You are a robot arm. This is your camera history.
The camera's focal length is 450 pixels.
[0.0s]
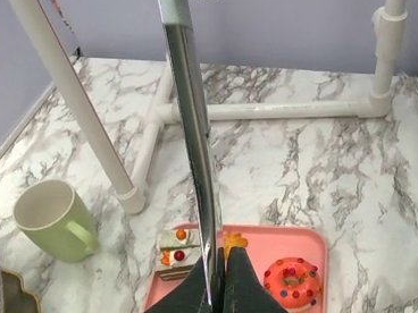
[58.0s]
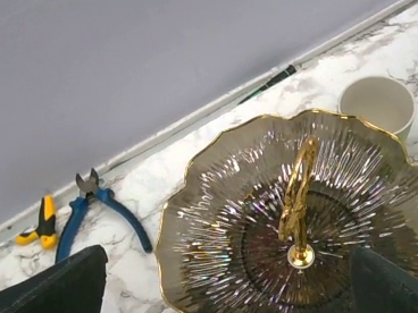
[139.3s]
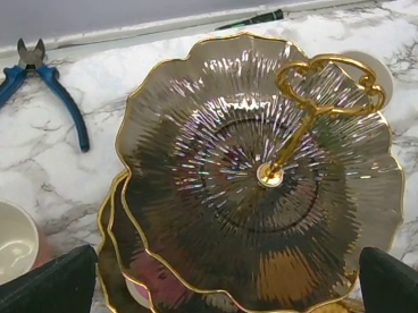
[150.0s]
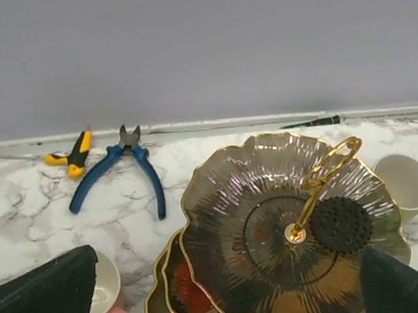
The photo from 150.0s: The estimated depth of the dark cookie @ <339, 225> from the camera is thirty-four centimetres.
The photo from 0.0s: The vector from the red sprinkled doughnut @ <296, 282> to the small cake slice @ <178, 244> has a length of fifteen centimetres.
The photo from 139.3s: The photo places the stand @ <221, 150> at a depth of twenty-seven centimetres.
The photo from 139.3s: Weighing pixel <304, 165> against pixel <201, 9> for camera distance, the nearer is pixel <304, 165>.
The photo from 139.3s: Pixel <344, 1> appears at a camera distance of sixty-five centimetres.
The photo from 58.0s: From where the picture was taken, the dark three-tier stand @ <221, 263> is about twenty-seven centimetres away.
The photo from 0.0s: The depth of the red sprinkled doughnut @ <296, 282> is fifty-one centimetres.
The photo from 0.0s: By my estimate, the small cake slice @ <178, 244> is fifty-six centimetres from the camera.
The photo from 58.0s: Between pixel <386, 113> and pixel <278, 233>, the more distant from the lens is pixel <386, 113>.
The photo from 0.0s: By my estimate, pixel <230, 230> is sixty centimetres from the camera.
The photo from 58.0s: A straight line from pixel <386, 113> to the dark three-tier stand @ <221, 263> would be thirty-two centimetres long.
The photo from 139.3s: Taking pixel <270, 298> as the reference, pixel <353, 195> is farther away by four centimetres.
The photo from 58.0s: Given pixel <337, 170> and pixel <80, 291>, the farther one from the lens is pixel <337, 170>.
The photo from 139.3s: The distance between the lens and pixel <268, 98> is twenty-nine centimetres.
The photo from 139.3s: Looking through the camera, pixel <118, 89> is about fifty-five centimetres away.
